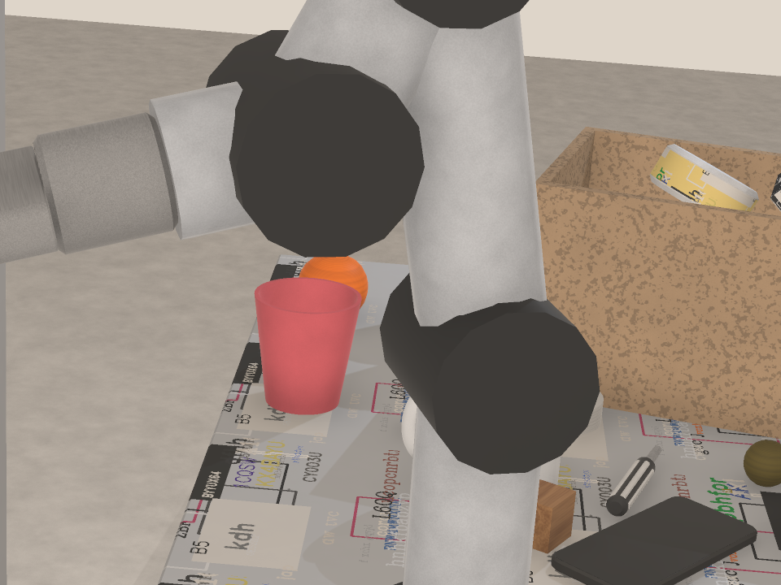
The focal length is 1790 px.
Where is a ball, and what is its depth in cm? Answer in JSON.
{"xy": [764, 463], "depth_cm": 124.8}
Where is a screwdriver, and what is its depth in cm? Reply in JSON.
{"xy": [632, 483], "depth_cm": 121.9}
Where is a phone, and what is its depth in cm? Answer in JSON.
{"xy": [655, 546], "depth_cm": 114.9}
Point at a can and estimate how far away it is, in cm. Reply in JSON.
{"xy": [700, 181], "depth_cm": 139.8}
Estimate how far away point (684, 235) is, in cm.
132.4
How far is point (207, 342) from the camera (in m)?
3.29
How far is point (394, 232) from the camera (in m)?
4.00
